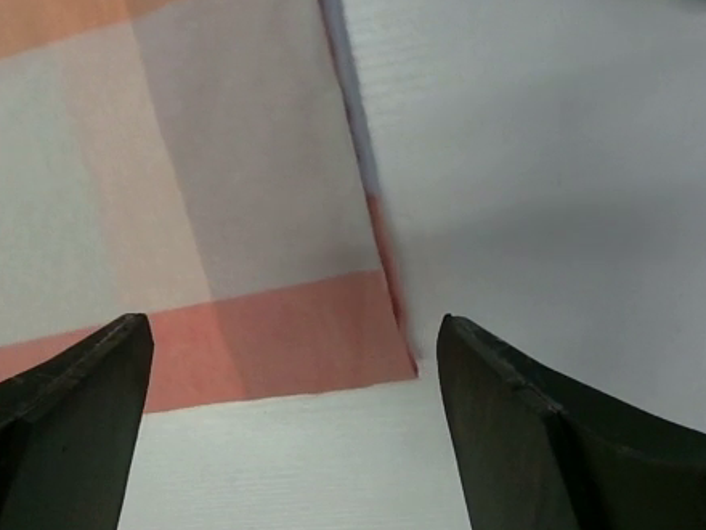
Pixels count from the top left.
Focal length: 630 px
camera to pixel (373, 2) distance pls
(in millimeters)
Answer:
Close to 208 mm.
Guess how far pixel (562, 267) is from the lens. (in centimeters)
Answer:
22.3 cm.
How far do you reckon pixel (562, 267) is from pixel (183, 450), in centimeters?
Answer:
approx 16.0 cm
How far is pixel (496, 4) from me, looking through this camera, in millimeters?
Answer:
Close to 206 mm.
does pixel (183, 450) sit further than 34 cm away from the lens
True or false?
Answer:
false
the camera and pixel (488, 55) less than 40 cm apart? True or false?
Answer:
true
